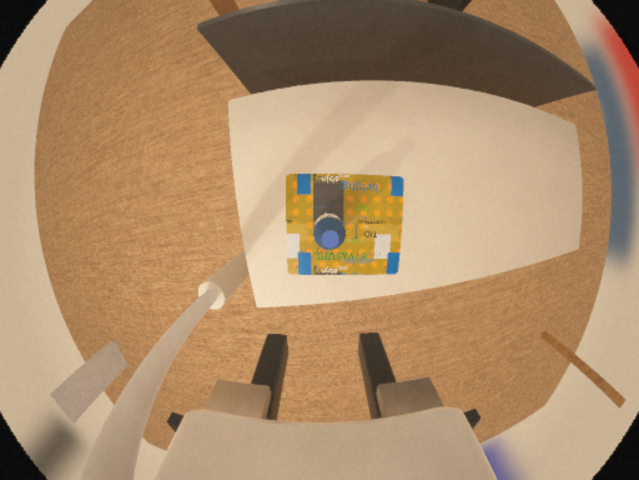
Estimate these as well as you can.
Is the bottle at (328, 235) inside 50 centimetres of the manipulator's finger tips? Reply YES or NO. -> YES
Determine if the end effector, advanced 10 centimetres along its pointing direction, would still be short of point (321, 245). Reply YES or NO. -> YES
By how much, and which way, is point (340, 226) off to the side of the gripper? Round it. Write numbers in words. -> Three centimetres right
